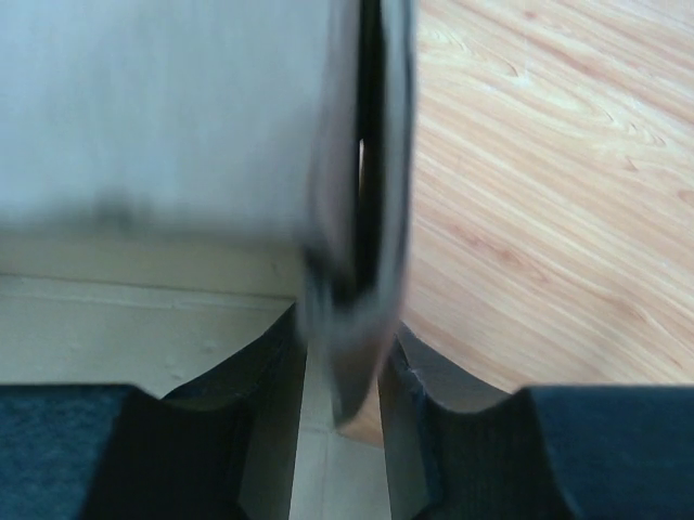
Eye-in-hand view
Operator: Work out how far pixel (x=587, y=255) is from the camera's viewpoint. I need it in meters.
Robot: 0.220 m
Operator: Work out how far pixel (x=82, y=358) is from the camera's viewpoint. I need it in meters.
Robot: 0.198 m
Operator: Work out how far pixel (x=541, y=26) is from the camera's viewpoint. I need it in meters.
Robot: 0.276 m
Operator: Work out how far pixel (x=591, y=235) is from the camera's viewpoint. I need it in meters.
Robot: 0.224 m
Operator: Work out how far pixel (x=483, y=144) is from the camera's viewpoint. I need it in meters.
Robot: 0.243 m
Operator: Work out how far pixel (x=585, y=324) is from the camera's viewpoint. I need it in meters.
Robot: 0.207 m
